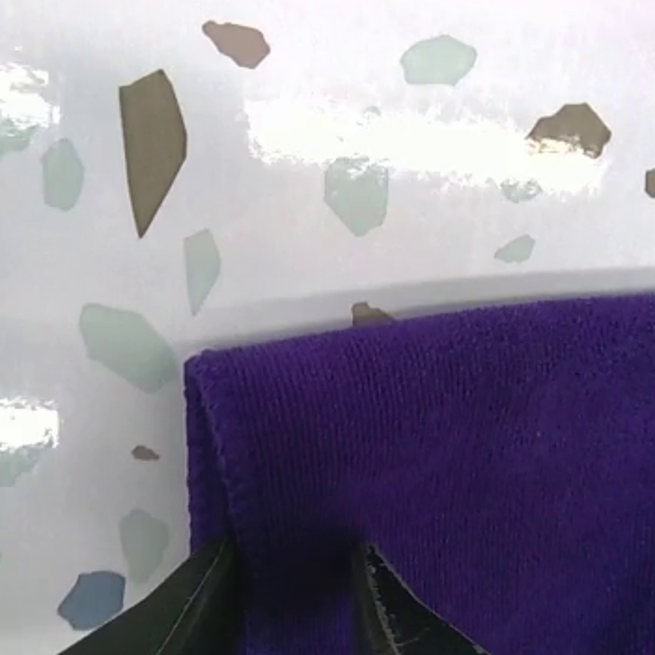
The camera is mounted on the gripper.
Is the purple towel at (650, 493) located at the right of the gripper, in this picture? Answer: Yes
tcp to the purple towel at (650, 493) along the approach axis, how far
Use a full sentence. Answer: The gripper's remaining advance to be level with the purple towel at (650, 493) is 0.016 metres.
